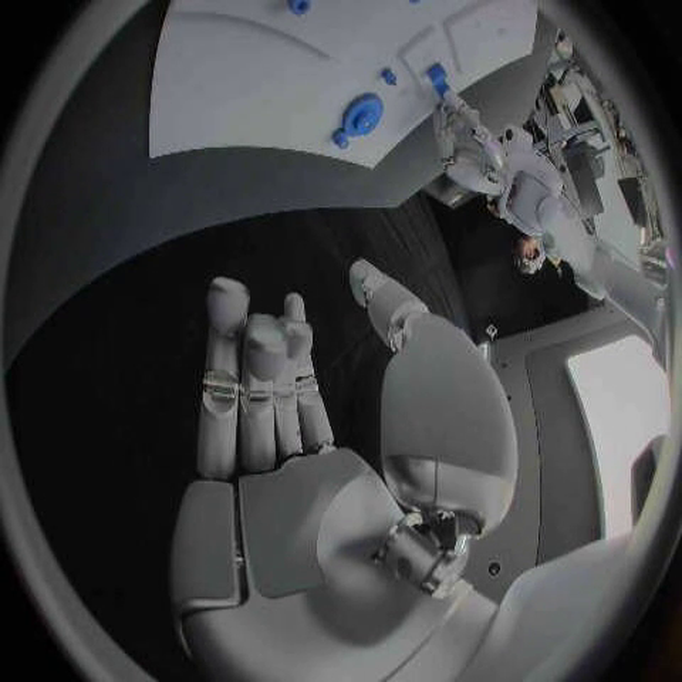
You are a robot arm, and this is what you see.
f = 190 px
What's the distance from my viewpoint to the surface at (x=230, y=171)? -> Looks like 179 mm.
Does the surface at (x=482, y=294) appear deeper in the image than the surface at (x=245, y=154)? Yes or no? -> yes
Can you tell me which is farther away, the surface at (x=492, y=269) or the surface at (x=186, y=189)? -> Probably the surface at (x=492, y=269).
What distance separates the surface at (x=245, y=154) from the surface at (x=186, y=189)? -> I get 77 mm.
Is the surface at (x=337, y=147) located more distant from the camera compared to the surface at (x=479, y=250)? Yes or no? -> no
